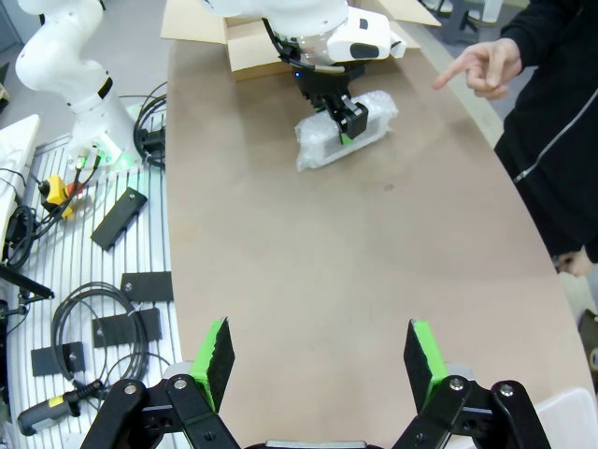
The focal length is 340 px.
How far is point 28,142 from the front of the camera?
0.760 metres

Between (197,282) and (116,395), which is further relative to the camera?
(197,282)

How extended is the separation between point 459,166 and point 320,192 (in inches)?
10.07

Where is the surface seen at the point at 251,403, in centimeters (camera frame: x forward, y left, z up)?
(39.4, 6.1, -21.9)

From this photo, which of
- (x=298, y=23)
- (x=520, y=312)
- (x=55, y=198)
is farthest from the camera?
(x=55, y=198)

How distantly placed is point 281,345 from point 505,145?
0.614 m

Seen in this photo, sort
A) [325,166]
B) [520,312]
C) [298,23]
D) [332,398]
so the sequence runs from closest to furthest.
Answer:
[298,23] < [332,398] < [520,312] < [325,166]

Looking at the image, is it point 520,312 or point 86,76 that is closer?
point 520,312

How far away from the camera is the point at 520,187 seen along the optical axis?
0.584 m

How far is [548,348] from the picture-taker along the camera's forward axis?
0.398 m

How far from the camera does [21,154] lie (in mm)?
731

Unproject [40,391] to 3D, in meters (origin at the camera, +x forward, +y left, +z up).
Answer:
(0.503, 0.542, -0.334)

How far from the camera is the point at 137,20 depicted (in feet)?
7.597

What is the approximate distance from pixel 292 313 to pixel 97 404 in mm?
432

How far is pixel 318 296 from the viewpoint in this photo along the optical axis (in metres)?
0.456

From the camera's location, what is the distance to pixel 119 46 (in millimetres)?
2121

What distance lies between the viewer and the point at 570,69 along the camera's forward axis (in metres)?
0.395

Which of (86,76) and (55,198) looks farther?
(55,198)

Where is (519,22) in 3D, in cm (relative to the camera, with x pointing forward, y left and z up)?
(42.0, -38.4, 36.5)

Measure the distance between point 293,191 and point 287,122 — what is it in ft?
0.499

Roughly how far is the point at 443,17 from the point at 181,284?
2601 mm

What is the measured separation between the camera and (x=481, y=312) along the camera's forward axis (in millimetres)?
432

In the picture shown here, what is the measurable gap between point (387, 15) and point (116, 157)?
2.326 feet
